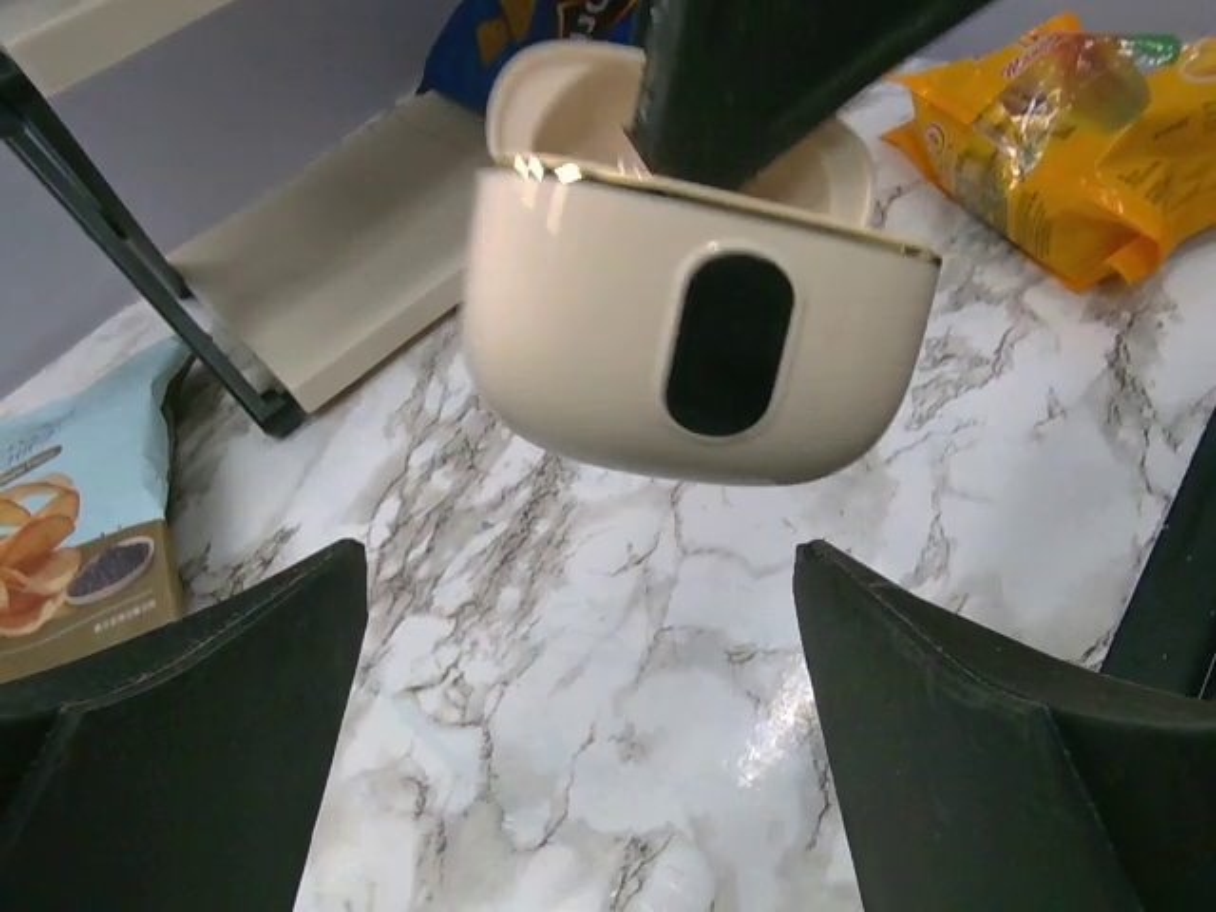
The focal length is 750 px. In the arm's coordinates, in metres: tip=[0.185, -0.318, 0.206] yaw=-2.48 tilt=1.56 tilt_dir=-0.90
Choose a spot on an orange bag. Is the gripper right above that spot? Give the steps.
Orange bag: at (1074, 137)
Going straight down, the gripper lands at: (697, 810)
Offset right in the image ≈ 0.226 m
Offset up in the image ≈ 0.294 m
Image right, in the arm's axes = (cos(yaw), sin(yaw)) = (cos(-2.48), sin(-2.48)) = (-0.789, -0.614)
Image up, in the arm's axes = (-sin(yaw), cos(yaw)) = (0.614, -0.789)
Move = offset right * image right + offset up * image up = 0.226 * (-0.789, -0.614) + 0.294 * (0.614, -0.789) = (0.002, -0.371) m
New position = tip + move = (0.185, -0.318) + (0.002, -0.371) = (0.187, -0.689) m
Length of the move = sqrt(0.002^2 + (-0.371)^2) = 0.371 m
Lined up (within 0.02 m)? 0.371 >= 0.02, so no
